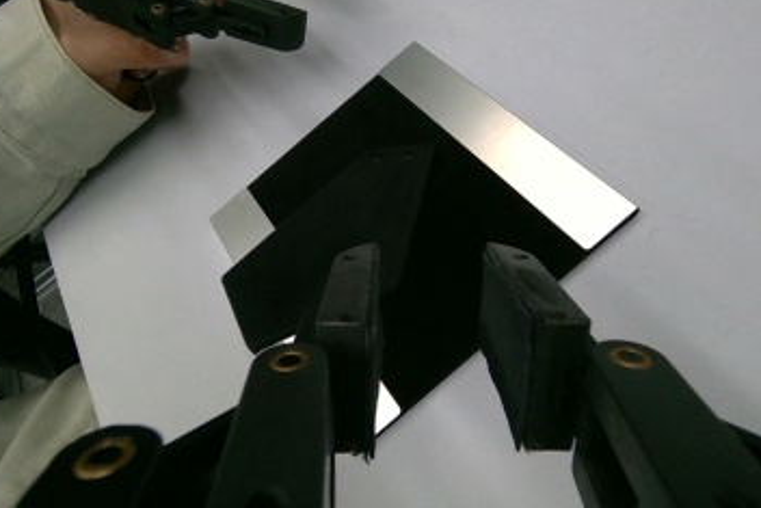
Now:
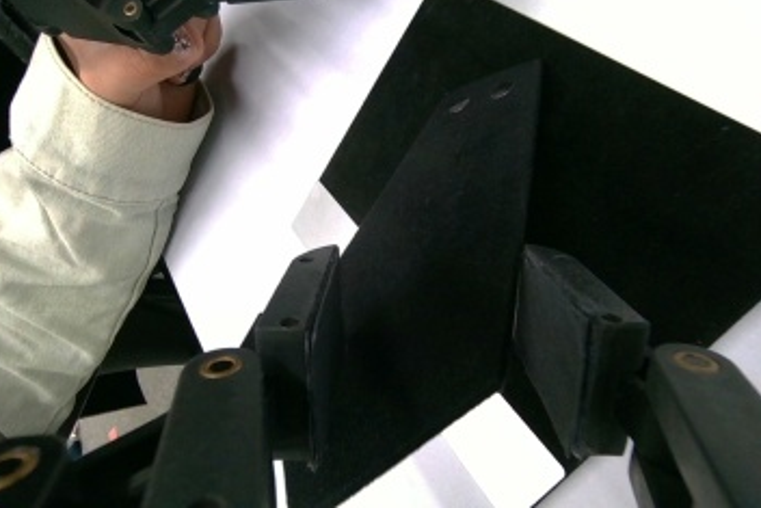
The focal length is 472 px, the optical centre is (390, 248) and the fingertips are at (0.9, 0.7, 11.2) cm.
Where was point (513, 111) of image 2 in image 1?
[412, 169]
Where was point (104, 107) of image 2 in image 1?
[73, 70]
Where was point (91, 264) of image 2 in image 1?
out of view
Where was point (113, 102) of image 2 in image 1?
[83, 69]
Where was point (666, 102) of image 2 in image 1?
[500, 187]
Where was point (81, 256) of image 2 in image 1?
out of view
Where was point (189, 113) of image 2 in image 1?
[130, 105]
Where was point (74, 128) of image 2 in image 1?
[31, 77]
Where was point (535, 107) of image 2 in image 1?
[426, 170]
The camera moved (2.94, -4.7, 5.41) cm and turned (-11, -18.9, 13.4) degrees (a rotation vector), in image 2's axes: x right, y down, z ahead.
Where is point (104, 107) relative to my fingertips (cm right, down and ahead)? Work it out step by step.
Same point in image 1: (73, 70)
Lens distortion: small
With the camera's turn undone = (73, 70) rotated by (11, 18.9, -13.4) degrees = (211, 54)
Disparity in x = 211 - 104 = 107 px
Pixels from centre = 211 - 390 = -179 px
Depth = (focal length × move right - pixels from centre × move ahead) / disparity = (472 × 2.94 - (-179) × 5.41) / 107 = (1387.68 - (-968.39)) / 107 = 2356.07 / 107 = 22.0 cm
Right of the camera = (x - centre x) × depth / focal length = (104 - 390) × 22.0 / 472 = -13.3 cm
Down from the camera = (y - centre y) × depth / focal length = (107 - 248) × 22.0 / 472 = -6.6 cm
Offset = (right, down, depth) - fingertips = (-13.3, -6.6, 22.0) - (0.9, 0.7, 11.2) = (-14.2, -7.3, 10.8) cm
Is that point where the fingertips would close? no
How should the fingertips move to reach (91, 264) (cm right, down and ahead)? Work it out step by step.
Same point in image 1: out of view, so can't triangulate
Estimated depth ≈ 29.3 cm
Right of the camera = (x - centre x) × depth / focal length = (91 - 390) × 29.3 / 472 = -18.6 cm
Down from the camera = (y - centre y) × depth / focal length = (264 - 248) × 29.3 / 472 = 1.0 cm
Offset = (right, down, depth) - fingertips = (-18.6, 1.0, 29.3) - (0.9, 0.7, 11.2) = (-19.5, 0.3, 18.1) cm
Is that point where the fingertips would close? no
